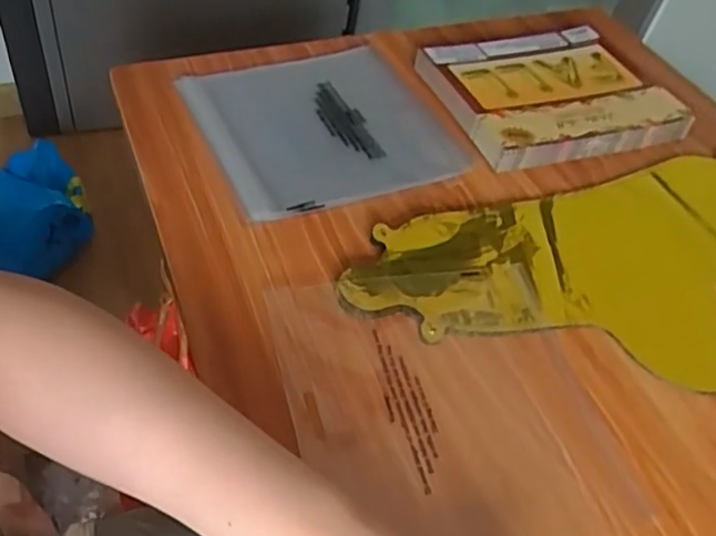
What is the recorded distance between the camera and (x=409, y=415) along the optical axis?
1.366 ft

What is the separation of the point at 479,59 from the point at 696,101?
22.7 centimetres

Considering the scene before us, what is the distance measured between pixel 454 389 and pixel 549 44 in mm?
417

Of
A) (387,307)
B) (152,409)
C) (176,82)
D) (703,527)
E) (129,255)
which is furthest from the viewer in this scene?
(129,255)

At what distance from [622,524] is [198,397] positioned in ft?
0.82

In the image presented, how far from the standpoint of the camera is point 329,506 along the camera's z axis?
0.31 m

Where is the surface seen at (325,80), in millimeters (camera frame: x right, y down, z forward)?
(-36, -175, 656)

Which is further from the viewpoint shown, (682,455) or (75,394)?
(682,455)

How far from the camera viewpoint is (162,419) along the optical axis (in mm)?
320

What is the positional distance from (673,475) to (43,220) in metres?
1.29

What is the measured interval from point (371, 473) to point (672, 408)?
0.20 m

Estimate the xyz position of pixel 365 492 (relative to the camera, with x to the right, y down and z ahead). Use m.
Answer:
(0.002, 0.129, 0.377)

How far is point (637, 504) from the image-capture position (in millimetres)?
404

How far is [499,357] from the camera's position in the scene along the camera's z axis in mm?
461

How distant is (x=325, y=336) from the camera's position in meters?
0.44

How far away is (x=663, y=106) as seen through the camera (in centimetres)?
65.5

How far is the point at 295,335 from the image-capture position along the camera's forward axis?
440 millimetres

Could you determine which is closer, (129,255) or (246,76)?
(246,76)

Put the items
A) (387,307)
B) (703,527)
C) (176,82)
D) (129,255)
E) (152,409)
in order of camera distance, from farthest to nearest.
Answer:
1. (129,255)
2. (176,82)
3. (387,307)
4. (703,527)
5. (152,409)

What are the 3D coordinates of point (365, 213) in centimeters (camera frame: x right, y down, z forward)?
(0.2, -4.1, 53.7)

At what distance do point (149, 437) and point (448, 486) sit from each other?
18.0 centimetres

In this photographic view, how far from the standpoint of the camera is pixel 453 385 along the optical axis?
1.436ft

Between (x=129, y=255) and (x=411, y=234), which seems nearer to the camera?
(x=411, y=234)
